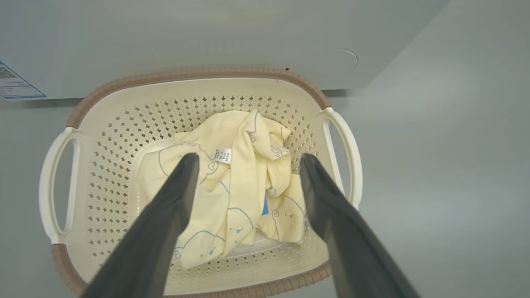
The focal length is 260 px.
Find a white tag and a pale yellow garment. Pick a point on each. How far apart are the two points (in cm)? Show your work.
White tag: pixel (222, 156), depth: about 30.4 cm
Pale yellow garment: pixel (234, 186), depth: about 29.8 cm
Offset in the image plane: about 3.6 cm
Depth offset = 30.4 - 29.8 = 0.6 cm
Distance = sqrt(offset in the image plane^2 + depth offset^2) = sqrt(3.6^2 + 0.6^2) = 3.6 cm
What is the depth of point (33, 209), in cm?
35.5
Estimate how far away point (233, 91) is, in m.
0.33
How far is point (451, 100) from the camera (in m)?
0.49
